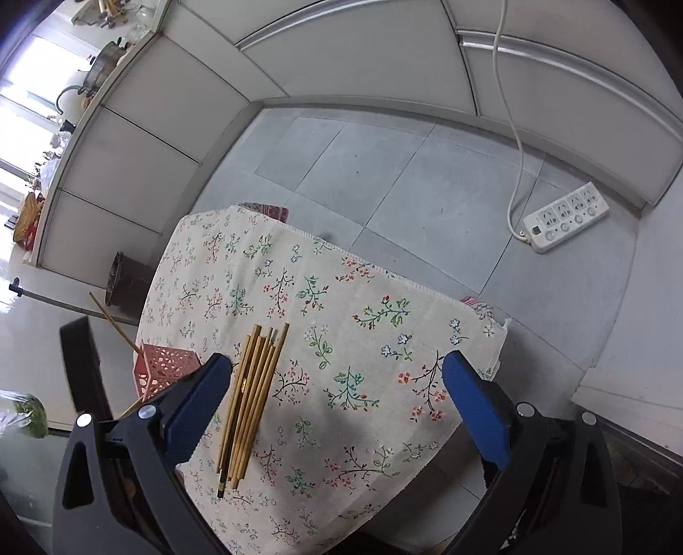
Point (x=495, y=466) is it farther from camera than point (x=487, y=260)? Reply YES or NO. -> NO.
Point (x=140, y=184) is it farther from camera than point (x=533, y=225)? Reply YES or NO. -> YES.
Point (x=445, y=346) is it farther from camera than point (x=512, y=133)? Reply YES or NO. -> NO.
If I drew a straight line from point (x=533, y=225) to point (x=487, y=260), how long would it be? -> I'd say 11.6 cm.
Estimate depth: point (x=249, y=223). -> 39.2 cm or so.
how far is it point (x=249, y=223) to point (x=512, y=133) -> Looks like 56.4 cm.
Point (x=495, y=466) and point (x=140, y=184): distance? -> Roughly 138.7 cm in a straight line.
